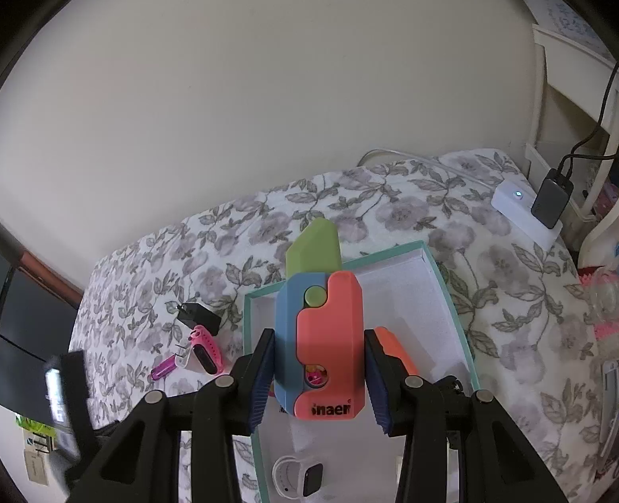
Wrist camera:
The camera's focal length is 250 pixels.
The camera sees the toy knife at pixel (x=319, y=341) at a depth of 102 millimetres.
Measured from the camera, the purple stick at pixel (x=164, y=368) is 310 millimetres away.
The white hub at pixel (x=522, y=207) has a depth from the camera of 237 millimetres.
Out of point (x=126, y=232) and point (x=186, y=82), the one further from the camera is point (x=126, y=232).
